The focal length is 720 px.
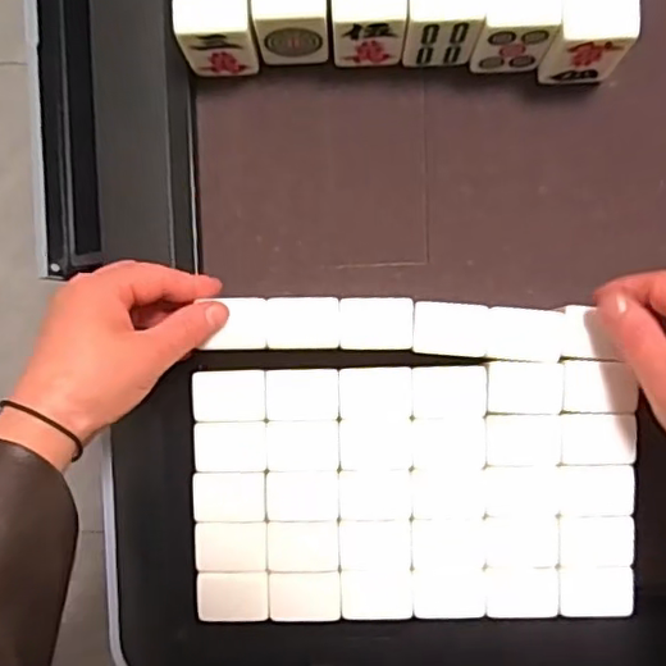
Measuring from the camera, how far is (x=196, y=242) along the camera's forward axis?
0.478m

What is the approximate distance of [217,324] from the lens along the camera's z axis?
0.405 m

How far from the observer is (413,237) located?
483mm

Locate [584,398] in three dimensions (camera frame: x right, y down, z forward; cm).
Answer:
(14.6, 4.0, 41.5)

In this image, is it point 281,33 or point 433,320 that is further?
point 281,33

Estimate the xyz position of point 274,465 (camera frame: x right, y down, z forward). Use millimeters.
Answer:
(-34, 79, 415)

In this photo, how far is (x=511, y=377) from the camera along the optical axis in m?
0.418

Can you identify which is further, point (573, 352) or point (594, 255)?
point (594, 255)

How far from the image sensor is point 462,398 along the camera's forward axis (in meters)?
0.418

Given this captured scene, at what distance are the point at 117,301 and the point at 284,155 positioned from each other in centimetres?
16.8

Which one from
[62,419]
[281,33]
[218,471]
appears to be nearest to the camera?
[62,419]

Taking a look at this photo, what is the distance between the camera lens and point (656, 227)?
0.472m

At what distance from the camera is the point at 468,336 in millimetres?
420

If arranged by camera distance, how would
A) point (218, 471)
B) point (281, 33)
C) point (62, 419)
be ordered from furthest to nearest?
point (281, 33)
point (218, 471)
point (62, 419)

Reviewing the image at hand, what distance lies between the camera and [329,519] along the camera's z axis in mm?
413

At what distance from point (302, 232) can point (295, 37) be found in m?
0.115

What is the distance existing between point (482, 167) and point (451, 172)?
2.0cm

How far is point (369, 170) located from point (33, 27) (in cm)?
26.4

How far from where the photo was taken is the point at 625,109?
0.487 m

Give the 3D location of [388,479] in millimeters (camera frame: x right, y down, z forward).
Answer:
(33, 88, 416)

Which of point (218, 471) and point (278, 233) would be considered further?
point (278, 233)

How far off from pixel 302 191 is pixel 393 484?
201 millimetres

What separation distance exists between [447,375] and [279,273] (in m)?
0.137
